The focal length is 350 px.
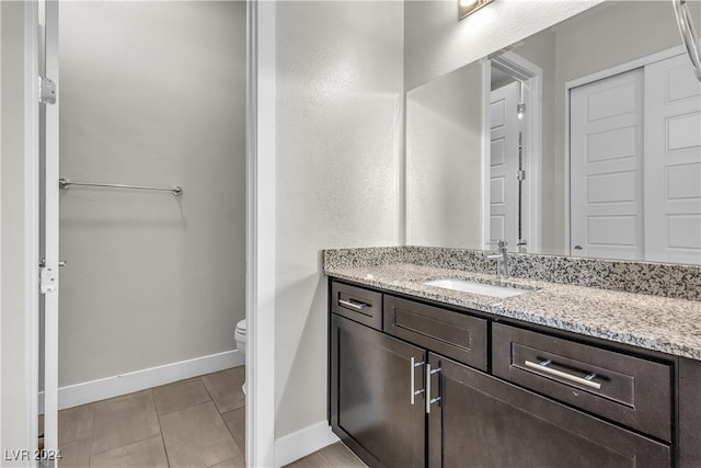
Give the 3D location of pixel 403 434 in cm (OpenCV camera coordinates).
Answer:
(19, 73, 126)

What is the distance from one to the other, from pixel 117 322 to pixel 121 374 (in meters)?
0.32

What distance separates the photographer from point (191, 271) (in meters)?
2.42

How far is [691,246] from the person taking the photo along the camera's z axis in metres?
1.06

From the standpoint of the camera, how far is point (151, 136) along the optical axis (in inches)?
88.9

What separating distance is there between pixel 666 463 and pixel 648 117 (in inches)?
40.6

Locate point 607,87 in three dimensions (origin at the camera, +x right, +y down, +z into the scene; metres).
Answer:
(0.92, -0.53, 1.25)

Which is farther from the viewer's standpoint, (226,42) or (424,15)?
(226,42)

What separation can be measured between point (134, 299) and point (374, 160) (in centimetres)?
174

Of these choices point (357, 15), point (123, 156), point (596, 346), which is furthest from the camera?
point (123, 156)

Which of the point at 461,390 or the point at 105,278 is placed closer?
the point at 461,390

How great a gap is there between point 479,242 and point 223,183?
1.82 m

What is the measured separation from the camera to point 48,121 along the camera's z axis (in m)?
1.26

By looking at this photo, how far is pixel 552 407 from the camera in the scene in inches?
33.2

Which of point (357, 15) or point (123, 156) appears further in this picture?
point (123, 156)

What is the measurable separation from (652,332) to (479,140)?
1215 mm

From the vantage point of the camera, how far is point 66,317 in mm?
2000

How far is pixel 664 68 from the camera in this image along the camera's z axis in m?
1.12

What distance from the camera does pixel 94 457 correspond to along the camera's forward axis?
159 cm

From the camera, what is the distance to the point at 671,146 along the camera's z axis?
3.63 ft

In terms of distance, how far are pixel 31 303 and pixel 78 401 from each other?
3.90 feet

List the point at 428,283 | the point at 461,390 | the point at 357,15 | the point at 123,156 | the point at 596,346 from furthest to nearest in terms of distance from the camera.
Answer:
the point at 123,156, the point at 357,15, the point at 428,283, the point at 461,390, the point at 596,346

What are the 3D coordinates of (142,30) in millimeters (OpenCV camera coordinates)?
(-1313, -1289, 2205)
